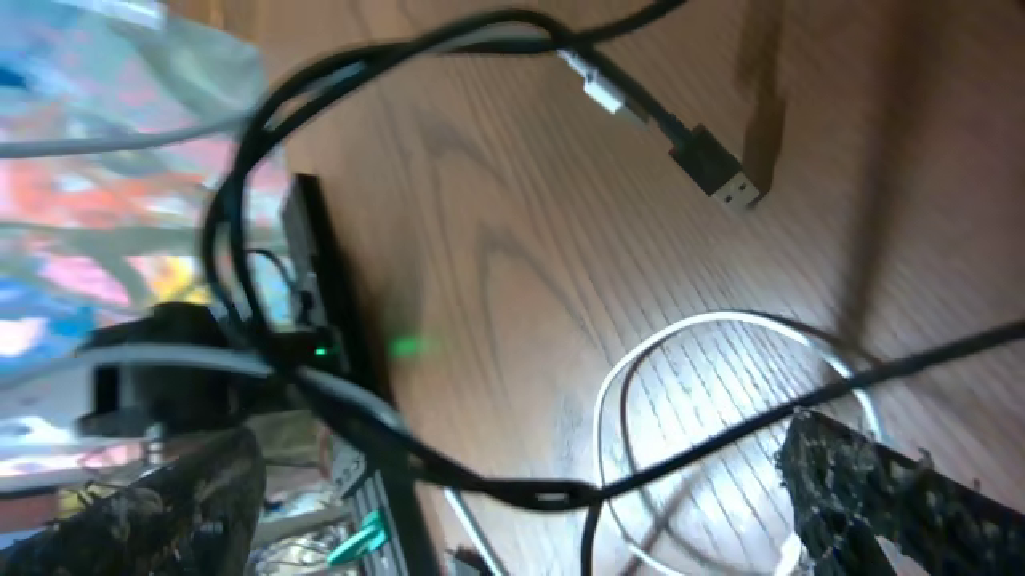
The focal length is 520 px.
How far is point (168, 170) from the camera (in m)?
0.881
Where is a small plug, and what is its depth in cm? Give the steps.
Position in the image: (707, 160)
Opposite edges: (699, 186), (730, 154)
Size in the image = sqrt((730 - 699)^2 + (186 - 154)^2) = 45 px
True size: about 1.4 cm
Depth = focal length * true size / size in the image = 520 * 1.4 / 45 = 16.2 cm
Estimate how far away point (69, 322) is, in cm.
108.6
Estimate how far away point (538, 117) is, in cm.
27.4
